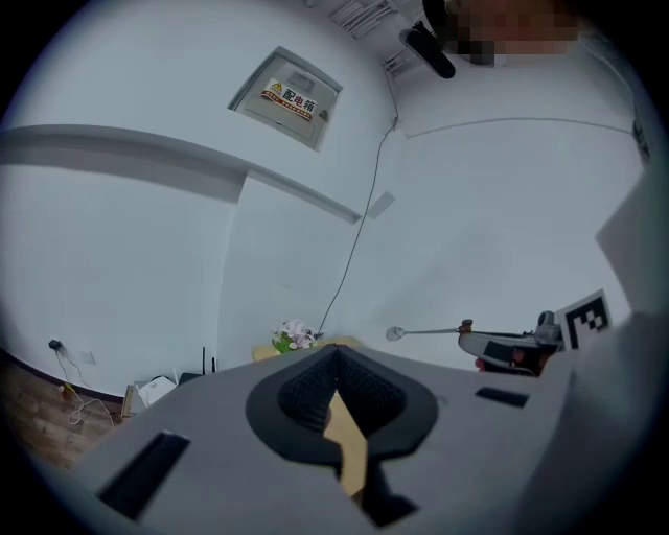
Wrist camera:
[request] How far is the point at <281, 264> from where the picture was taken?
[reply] 73.6 centimetres from the camera.
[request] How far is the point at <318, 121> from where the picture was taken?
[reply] 65.3 centimetres from the camera.
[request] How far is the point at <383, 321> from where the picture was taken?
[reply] 84.5 centimetres from the camera.
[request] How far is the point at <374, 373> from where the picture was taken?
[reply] 7.0 centimetres from the camera.
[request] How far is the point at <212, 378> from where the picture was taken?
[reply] 5.5 centimetres from the camera.
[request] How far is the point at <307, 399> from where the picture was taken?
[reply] 7.0 centimetres from the camera.
